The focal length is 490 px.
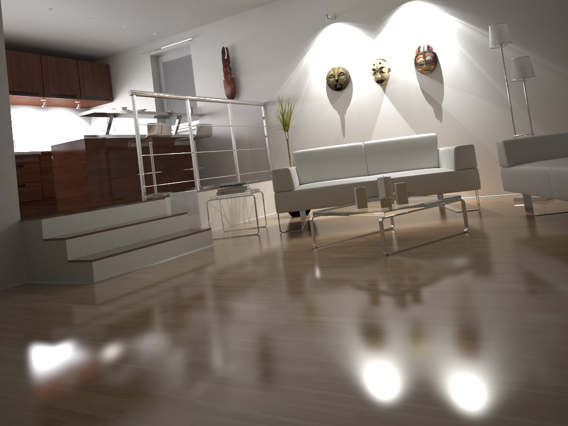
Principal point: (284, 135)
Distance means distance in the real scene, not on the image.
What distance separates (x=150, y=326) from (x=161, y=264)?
153 centimetres

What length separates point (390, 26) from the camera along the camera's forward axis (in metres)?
5.70

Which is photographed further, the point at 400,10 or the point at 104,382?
the point at 400,10

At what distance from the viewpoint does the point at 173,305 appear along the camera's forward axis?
90.7 inches

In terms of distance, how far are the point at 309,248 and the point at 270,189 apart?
120 inches

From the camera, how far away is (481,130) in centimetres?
520

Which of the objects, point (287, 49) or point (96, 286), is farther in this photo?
point (287, 49)

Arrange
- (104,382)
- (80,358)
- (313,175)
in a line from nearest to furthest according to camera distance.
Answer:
1. (104,382)
2. (80,358)
3. (313,175)

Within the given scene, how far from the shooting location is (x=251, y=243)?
4.00m

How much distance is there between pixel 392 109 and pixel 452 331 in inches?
170

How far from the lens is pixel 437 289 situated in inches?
79.0

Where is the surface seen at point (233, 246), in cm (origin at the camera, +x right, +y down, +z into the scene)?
(-41, 90, 394)

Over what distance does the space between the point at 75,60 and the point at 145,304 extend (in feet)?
20.2

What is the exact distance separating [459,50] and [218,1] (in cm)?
301

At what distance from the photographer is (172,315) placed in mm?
2132

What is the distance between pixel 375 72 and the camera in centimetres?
567

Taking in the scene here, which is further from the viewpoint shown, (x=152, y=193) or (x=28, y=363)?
(x=152, y=193)

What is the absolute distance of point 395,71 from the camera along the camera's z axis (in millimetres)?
5676

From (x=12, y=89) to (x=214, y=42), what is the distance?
9.31ft

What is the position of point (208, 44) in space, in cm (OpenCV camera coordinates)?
(-110, -132, 709)

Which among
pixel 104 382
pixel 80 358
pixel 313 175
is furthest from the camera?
pixel 313 175

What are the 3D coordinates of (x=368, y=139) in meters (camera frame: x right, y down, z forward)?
(1.02, 0.05, 5.85)

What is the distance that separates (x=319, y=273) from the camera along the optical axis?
2577 mm
